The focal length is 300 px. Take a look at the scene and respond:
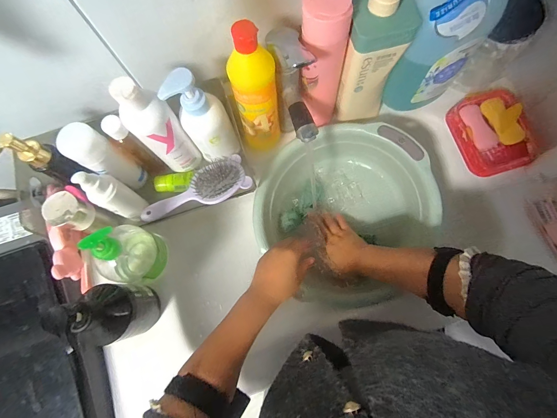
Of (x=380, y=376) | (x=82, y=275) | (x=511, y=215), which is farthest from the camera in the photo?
(x=511, y=215)

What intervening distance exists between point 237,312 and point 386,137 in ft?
1.158

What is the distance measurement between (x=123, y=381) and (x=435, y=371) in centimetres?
44.1

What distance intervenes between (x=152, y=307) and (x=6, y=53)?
1.591 ft

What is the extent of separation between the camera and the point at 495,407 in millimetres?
190

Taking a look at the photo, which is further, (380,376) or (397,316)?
(397,316)

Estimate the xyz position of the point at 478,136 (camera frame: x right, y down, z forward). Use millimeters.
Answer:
(346, -125, 511)

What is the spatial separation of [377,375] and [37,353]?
0.456 metres

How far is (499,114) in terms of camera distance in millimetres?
507

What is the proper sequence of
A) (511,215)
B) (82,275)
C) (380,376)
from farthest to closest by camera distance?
(511,215) > (82,275) > (380,376)

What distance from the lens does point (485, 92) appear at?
516 mm

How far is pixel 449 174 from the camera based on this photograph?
55.7 cm

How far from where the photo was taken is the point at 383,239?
56.1cm

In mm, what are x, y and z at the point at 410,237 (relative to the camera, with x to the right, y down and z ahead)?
(240, 51, 538)

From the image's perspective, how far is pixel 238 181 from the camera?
1.591ft

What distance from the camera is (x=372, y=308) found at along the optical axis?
18.38 inches

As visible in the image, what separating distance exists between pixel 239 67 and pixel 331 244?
0.327 meters

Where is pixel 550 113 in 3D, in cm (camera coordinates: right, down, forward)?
(46.6, -16.3, 50.8)

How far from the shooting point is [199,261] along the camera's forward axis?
55.7 cm

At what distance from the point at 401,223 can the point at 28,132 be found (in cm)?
73.3

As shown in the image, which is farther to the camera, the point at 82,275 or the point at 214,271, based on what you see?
the point at 214,271

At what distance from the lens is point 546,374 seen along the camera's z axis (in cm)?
21.9
